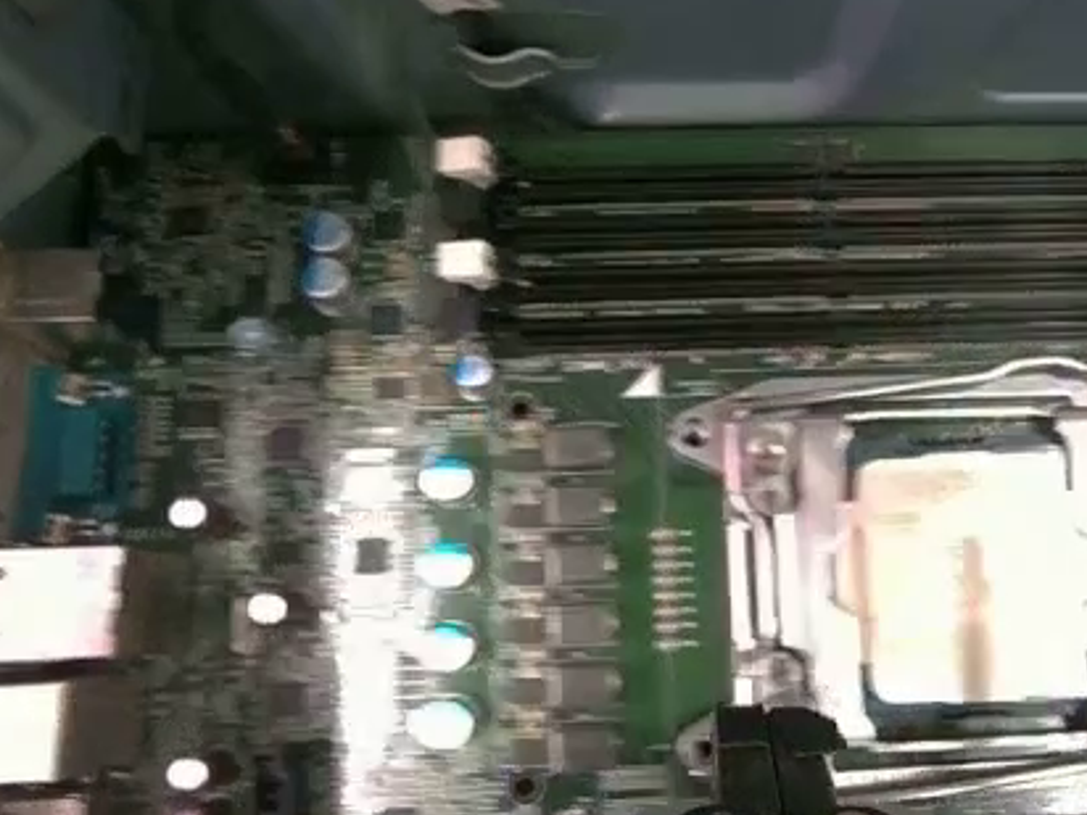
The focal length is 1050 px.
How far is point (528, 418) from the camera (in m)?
0.20
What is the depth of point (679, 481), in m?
0.19
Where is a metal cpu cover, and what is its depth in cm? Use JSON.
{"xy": [959, 560], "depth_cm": 18.6}
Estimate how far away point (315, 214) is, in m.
0.20
